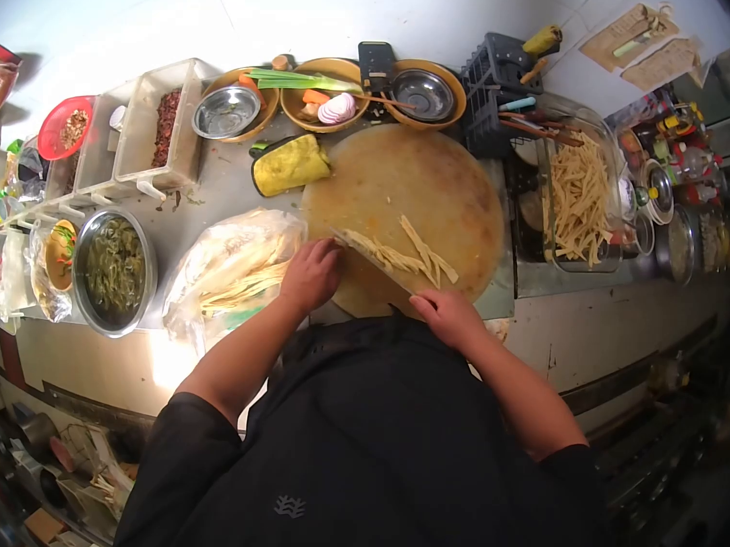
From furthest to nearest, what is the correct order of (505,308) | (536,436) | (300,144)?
(505,308) → (300,144) → (536,436)

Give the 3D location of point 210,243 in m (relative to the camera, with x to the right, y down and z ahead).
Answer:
(-0.278, -0.052, 0.483)

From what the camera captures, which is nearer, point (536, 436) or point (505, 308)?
point (536, 436)

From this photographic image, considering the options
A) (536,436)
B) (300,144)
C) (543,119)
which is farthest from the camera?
(300,144)

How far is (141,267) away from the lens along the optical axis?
0.505m

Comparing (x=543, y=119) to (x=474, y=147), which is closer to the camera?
(x=543, y=119)

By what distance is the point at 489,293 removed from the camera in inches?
24.11

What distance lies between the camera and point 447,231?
0.592 metres

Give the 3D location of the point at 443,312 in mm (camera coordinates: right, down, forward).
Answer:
(123, 61, 448)

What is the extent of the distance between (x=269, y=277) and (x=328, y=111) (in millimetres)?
356

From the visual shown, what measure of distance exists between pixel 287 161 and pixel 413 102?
326 millimetres

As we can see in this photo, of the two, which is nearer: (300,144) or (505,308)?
(300,144)

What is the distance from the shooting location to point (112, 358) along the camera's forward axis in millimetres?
1281

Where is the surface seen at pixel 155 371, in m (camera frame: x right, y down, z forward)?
(-1.120, 0.540, 1.246)

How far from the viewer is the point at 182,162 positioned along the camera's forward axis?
0.485 metres

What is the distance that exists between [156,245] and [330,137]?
18.62 inches

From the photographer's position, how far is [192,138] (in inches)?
19.90

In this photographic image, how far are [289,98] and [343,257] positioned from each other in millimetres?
382

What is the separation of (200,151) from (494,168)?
692 mm

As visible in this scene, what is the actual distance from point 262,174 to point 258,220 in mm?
135

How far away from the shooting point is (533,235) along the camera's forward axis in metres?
0.614

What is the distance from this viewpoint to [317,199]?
1.883 feet

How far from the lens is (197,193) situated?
57.2cm
